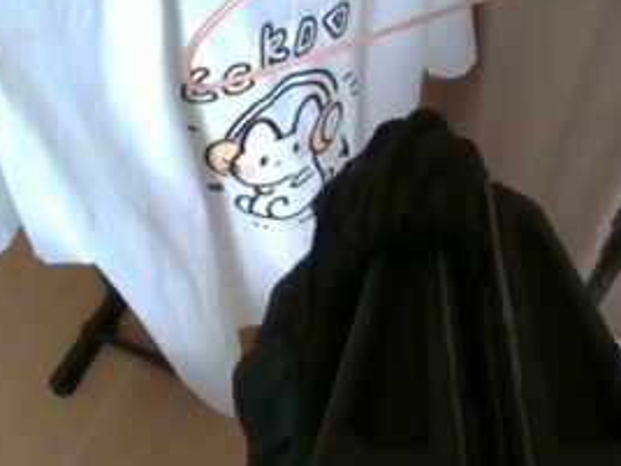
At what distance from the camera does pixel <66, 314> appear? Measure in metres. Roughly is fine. about 1.42 m
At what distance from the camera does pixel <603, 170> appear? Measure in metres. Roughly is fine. about 0.91 m
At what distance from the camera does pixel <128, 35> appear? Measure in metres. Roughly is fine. about 0.54 m
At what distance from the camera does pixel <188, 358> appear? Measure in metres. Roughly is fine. about 0.86 m
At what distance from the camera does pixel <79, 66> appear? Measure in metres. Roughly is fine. about 0.54 m
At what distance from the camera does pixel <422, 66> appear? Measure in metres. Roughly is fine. about 0.72 m
